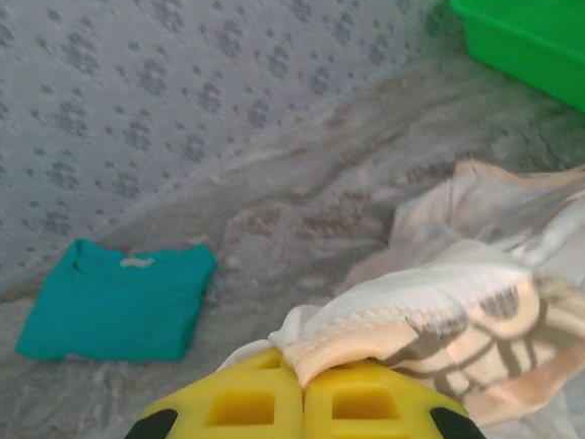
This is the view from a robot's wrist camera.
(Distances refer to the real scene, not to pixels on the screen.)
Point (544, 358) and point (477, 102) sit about 581 mm from each other.
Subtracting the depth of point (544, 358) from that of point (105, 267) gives 434 mm.
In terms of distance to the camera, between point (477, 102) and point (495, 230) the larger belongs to point (477, 102).
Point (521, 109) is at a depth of 558 mm.
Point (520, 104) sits 563 mm from the camera.
